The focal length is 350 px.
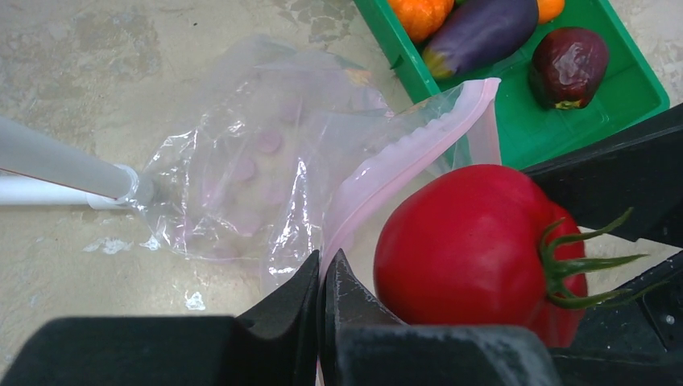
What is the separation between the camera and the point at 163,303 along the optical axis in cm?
31.3

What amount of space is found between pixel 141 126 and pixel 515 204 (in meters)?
0.345

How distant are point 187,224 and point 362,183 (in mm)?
252

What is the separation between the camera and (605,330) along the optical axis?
376 mm

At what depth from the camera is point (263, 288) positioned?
0.329 meters

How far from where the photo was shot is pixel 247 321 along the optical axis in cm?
7.1

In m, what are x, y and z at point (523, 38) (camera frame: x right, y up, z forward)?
(0.183, 0.164, 0.357)

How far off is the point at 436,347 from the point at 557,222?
10.7 cm

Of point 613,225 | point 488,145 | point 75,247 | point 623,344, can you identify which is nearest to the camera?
point 613,225

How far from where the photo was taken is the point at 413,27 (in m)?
0.352

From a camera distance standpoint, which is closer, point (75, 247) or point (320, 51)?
point (75, 247)

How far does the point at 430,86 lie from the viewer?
32.2cm

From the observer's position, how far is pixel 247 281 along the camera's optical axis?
0.328 m

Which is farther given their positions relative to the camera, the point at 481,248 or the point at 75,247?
the point at 75,247

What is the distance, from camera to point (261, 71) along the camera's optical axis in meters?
0.362

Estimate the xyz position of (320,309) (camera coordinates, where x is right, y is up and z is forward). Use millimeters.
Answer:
(-6, -27, 83)

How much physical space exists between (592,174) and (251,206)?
0.925ft

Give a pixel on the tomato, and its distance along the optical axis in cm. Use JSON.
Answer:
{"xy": [467, 241], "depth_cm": 10.3}
